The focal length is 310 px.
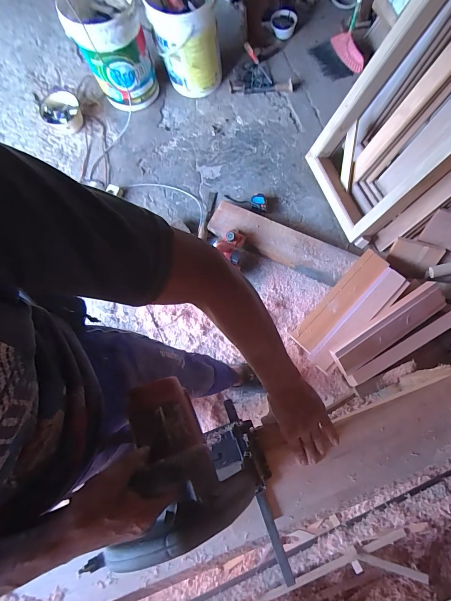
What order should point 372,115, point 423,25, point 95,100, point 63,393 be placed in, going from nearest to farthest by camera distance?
point 63,393 → point 423,25 → point 372,115 → point 95,100

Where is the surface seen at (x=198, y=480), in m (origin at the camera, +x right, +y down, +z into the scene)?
(-0.036, 0.273, 0.435)

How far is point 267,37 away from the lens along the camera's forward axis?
173.9 cm

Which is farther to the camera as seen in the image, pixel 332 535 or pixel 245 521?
pixel 332 535

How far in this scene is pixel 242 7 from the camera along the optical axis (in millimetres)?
1687

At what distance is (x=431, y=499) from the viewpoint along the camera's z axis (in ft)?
1.80

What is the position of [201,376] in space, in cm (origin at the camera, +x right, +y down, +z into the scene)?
(-5.3, 21.3, 81.0)

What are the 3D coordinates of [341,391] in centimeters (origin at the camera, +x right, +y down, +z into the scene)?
(49.1, 39.1, 117.3)

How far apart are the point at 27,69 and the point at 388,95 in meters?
1.73

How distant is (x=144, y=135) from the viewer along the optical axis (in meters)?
1.65

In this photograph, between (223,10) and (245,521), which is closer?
(245,521)

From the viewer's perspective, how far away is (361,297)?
117.4cm

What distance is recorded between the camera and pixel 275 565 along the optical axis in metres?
0.56

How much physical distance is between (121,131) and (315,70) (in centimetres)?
102.8

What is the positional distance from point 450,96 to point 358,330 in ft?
3.05

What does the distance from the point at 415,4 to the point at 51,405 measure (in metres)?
1.54

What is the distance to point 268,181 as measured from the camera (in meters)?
1.53

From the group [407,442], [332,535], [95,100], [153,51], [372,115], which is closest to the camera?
[407,442]

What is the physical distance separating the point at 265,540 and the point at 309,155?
1503 millimetres

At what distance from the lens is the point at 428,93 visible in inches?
42.89

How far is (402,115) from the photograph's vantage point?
115.7 cm

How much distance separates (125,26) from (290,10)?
32.37 inches
